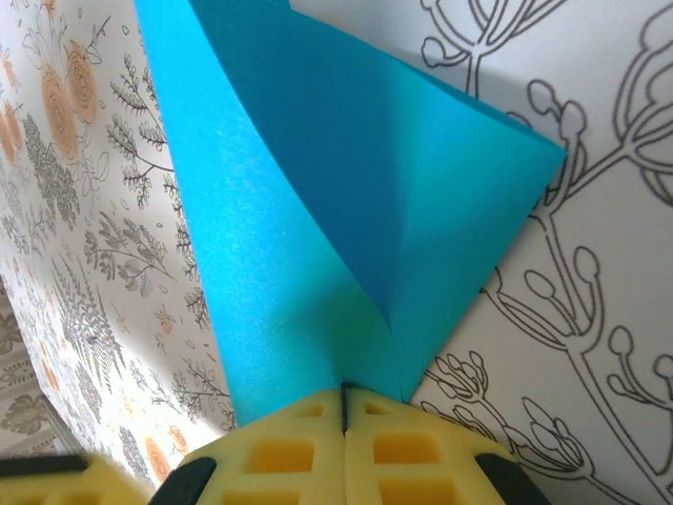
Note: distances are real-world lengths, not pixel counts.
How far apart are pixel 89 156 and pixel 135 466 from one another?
0.224 m

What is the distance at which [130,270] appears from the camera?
6.95 inches

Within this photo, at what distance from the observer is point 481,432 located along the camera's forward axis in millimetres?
71

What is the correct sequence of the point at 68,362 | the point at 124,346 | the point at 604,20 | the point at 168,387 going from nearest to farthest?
the point at 604,20, the point at 168,387, the point at 124,346, the point at 68,362

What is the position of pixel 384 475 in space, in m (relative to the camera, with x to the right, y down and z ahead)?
(0.006, 0.032, 0.058)

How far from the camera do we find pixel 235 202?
78mm

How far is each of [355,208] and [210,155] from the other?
2.9 cm

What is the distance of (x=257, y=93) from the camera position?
66 millimetres

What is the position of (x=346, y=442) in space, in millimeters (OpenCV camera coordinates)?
(1, 31, 67)

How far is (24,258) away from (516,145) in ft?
1.491

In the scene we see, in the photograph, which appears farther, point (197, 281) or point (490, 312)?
point (197, 281)

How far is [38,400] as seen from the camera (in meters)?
0.659

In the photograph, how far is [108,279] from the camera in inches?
7.99

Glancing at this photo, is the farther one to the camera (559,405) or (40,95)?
(40,95)

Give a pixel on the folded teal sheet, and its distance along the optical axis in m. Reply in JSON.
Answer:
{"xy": [315, 210], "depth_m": 0.071}

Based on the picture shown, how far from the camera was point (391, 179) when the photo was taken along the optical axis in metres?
0.063

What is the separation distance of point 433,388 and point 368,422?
14 mm

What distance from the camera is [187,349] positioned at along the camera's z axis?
155mm
